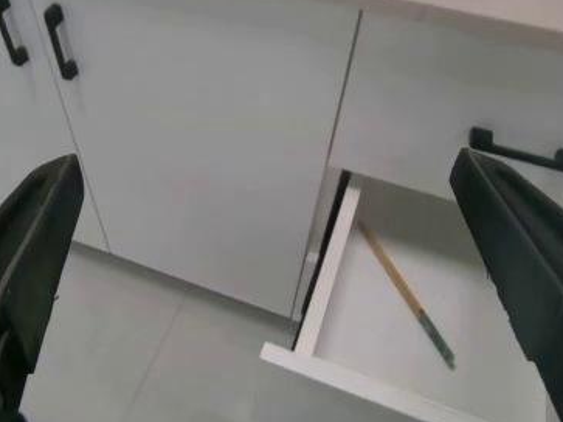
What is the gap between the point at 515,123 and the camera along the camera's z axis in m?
0.487

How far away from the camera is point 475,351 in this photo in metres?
0.695

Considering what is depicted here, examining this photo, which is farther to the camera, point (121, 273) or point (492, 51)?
point (121, 273)

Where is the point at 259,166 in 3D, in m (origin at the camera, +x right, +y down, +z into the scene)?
(-0.031, -0.055, 0.631)

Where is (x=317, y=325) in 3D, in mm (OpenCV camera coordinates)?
(38, 133, 598)

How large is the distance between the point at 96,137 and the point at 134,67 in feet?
0.522

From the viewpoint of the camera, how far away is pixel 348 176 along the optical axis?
629 millimetres

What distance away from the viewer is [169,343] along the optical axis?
3.309ft

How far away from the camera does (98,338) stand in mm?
992

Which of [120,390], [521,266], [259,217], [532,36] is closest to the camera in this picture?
[521,266]

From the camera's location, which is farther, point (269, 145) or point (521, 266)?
point (269, 145)

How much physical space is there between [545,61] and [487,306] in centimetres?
40.7

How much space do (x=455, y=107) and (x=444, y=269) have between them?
1.102 ft

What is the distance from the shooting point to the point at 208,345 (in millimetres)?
1017

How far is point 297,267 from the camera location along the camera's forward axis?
77.7 cm

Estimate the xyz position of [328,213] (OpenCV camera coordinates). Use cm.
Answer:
(5.6, 0.3, 66.3)

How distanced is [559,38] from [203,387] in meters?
0.823

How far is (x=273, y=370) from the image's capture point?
0.504 metres

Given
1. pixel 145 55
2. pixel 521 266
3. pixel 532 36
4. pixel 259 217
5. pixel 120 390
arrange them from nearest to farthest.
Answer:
pixel 521 266, pixel 532 36, pixel 145 55, pixel 259 217, pixel 120 390

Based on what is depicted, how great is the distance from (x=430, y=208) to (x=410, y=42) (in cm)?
42.1

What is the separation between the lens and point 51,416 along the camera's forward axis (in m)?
0.905

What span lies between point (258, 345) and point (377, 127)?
24.79 inches

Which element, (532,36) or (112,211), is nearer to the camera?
(532,36)
